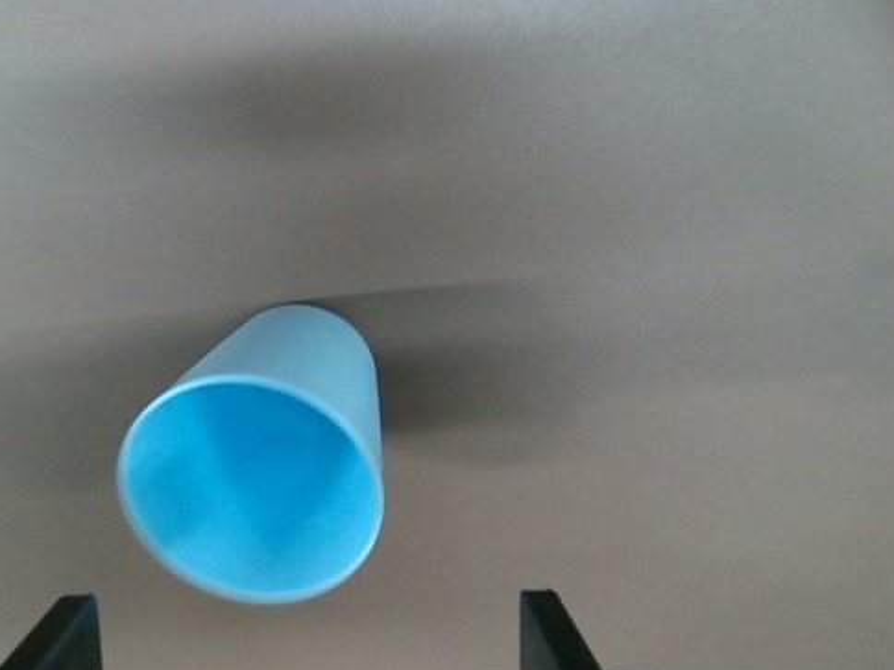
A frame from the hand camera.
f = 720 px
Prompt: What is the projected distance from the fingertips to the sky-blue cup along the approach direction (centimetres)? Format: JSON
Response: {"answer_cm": 9.0}

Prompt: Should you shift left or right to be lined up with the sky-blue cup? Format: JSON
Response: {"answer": "left"}

